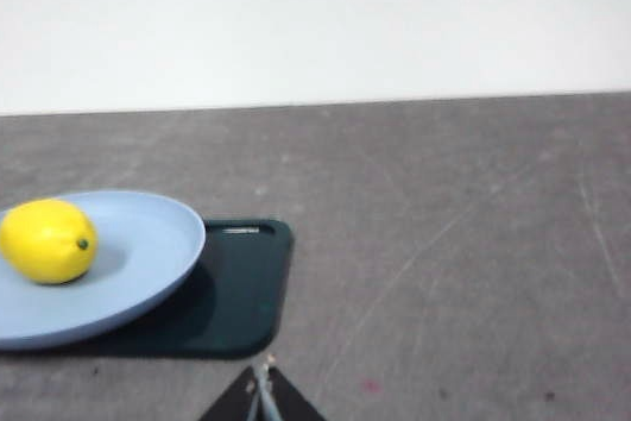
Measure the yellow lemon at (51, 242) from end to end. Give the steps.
Physical span ≈ 6.6 cm
Edge pixels: (3, 217), (91, 262)
Apparent span = √((91 − 3)² + (262 − 217)²) = 99 px
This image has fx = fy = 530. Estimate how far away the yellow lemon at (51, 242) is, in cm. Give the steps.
Depth = focal length × physical span / apparent span = 530 × 6.6 / 99 = 35.3 cm
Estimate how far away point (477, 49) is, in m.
0.67
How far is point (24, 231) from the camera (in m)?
0.35
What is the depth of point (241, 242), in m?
0.42
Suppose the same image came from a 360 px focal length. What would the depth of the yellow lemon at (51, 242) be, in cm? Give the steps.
Depth = focal length × physical span / apparent span = 360 × 6.6 / 99 = 24.0 cm
